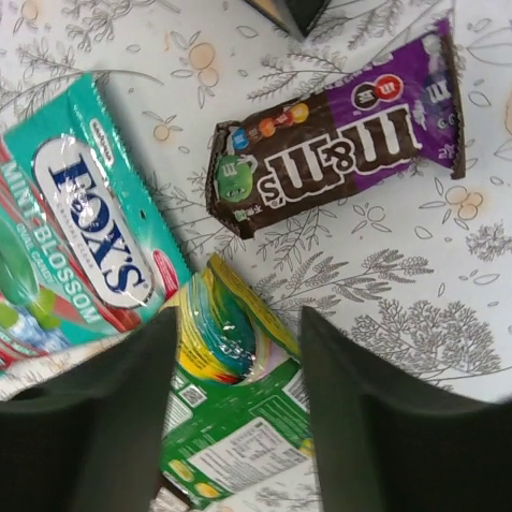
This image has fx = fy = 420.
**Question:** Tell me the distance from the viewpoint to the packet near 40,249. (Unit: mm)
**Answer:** 230

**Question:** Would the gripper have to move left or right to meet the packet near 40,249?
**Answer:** left

